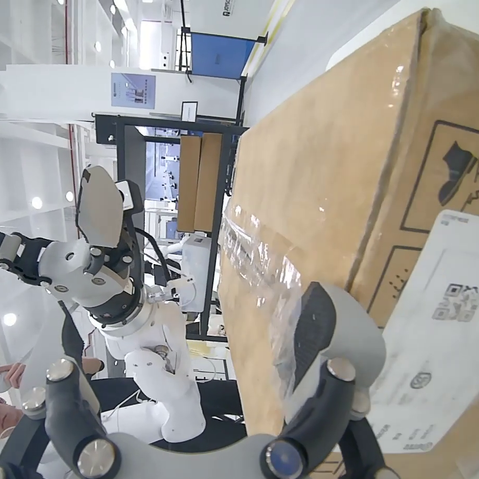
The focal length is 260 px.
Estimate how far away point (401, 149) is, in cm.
7.7
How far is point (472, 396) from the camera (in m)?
0.12
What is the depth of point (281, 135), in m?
0.17
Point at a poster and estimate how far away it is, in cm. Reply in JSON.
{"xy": [133, 89], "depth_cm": 308.7}
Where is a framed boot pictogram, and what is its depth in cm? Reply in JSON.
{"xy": [463, 167], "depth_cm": 7.6}
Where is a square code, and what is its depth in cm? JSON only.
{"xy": [459, 301], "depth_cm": 9.7}
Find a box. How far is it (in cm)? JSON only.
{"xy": [318, 156], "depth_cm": 11.9}
